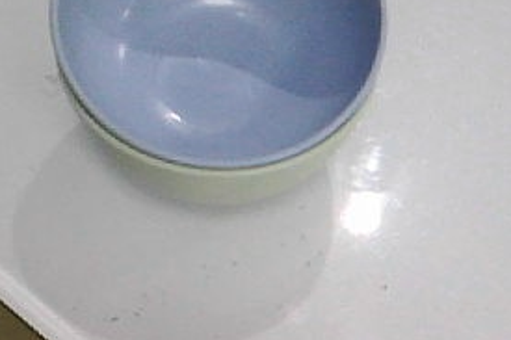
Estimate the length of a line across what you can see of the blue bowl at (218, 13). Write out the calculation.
Physical span ≈ 13.4 cm
Edges: (51, 20), (381, 20)
Span in the image = 381 − 51 = 330 px
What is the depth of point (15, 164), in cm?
41.7
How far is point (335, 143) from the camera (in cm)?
36.7
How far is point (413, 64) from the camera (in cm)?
45.8
